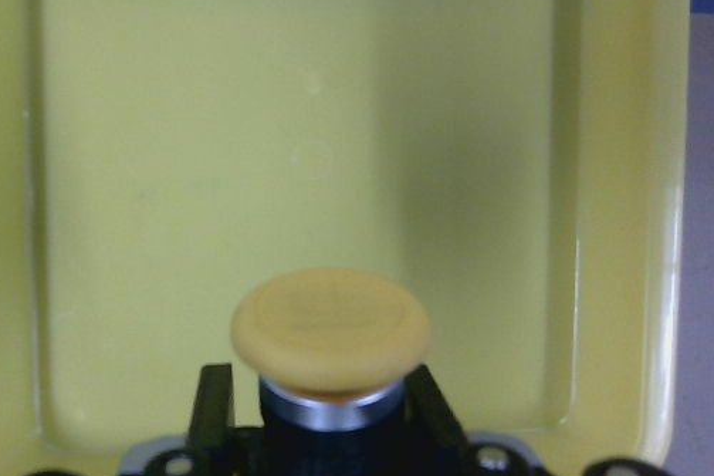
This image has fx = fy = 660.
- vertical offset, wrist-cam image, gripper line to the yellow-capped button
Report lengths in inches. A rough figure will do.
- up: 1 inch
